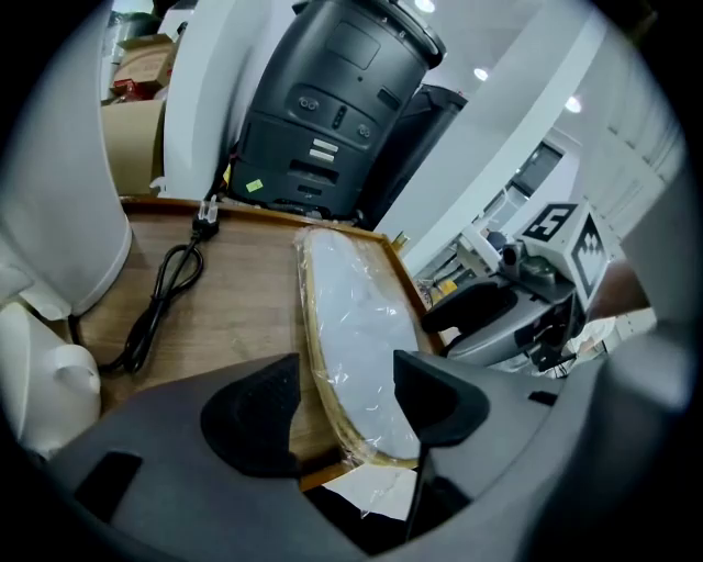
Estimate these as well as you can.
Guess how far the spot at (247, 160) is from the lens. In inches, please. The spot at (247, 160) sits about 18.5 in away.
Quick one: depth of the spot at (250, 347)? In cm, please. 12.9 cm, roughly.
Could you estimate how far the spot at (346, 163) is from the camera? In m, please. Close to 0.597 m.
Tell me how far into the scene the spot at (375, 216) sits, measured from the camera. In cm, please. Looks like 99.9 cm.
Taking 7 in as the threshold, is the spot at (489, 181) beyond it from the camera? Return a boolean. true
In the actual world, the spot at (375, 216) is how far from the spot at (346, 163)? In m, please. Looks like 0.446 m.
